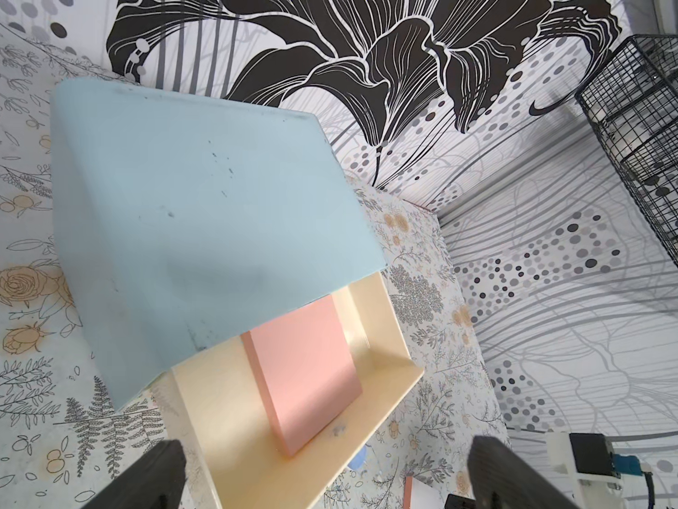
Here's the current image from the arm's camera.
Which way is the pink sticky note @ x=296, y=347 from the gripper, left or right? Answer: Left
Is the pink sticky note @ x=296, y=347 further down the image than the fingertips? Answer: No
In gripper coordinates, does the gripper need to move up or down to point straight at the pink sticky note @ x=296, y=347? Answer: Down
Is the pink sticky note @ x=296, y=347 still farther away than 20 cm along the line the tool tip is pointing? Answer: No
